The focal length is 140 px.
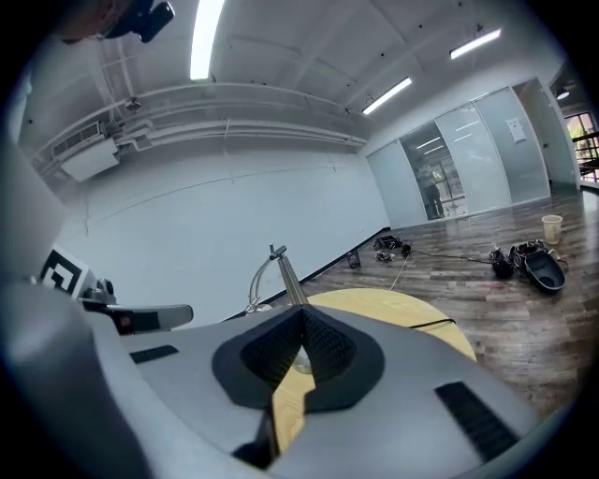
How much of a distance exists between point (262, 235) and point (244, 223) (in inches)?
13.82

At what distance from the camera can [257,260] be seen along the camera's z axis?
2207 millimetres

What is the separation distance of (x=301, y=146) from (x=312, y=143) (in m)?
0.380

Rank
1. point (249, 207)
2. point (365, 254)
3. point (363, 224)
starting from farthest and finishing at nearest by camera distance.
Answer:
1. point (363, 224)
2. point (365, 254)
3. point (249, 207)

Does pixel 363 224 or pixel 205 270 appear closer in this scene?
pixel 205 270

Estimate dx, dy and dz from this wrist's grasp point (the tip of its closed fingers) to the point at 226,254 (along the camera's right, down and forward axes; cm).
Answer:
(-110.7, 21.4, 189.4)

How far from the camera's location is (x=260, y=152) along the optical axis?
246.9cm

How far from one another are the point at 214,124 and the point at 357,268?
3.166 m

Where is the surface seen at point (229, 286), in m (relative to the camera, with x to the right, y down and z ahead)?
(-1.068, 0.763, 1.948)

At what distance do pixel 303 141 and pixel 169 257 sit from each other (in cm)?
354.2

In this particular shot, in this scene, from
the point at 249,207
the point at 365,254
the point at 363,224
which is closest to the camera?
the point at 249,207

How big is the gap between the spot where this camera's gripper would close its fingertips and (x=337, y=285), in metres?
2.075

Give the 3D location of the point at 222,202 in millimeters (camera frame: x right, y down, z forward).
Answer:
(-1240, -541, 2052)

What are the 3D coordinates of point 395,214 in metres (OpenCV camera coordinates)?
(2.770, -0.635, 3.641)

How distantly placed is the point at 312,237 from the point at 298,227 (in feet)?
1.123

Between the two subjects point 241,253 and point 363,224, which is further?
point 363,224

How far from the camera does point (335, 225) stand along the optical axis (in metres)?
3.058

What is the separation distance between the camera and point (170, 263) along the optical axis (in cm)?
158.9

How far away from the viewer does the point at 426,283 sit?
1160mm

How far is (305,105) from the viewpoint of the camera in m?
2.543

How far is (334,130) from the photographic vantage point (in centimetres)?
323.0

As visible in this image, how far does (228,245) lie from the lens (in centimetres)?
202.9

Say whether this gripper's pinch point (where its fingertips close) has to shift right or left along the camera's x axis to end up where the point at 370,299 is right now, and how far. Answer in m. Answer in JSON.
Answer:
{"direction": "right", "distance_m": 0.216}

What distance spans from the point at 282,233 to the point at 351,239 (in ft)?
5.662

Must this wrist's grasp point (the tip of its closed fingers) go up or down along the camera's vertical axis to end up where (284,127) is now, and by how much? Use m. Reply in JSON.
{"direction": "up", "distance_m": 1.984}

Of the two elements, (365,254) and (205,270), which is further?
(365,254)

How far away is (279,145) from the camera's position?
269.2 cm
